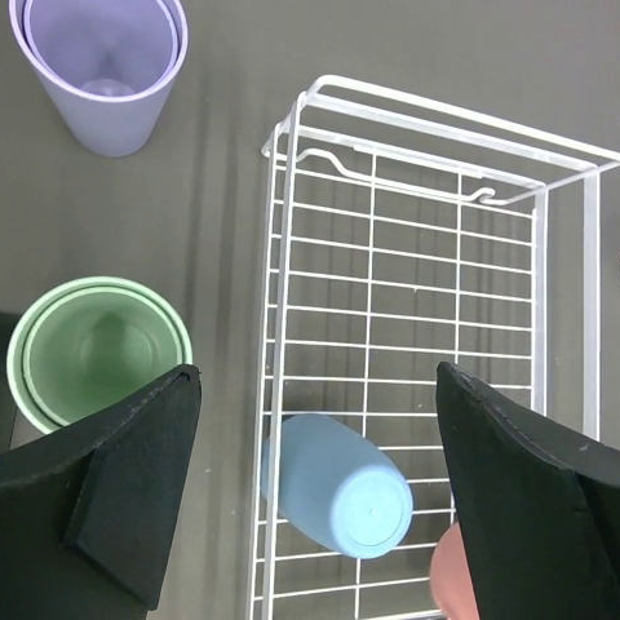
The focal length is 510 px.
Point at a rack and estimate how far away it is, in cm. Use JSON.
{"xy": [407, 206], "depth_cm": 46.8}
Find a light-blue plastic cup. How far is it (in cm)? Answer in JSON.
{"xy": [345, 494], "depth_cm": 27.2}
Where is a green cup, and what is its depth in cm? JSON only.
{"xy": [94, 339], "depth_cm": 36.4}
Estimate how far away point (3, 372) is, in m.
0.344
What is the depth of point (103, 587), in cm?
8.6
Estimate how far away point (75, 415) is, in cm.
27.7
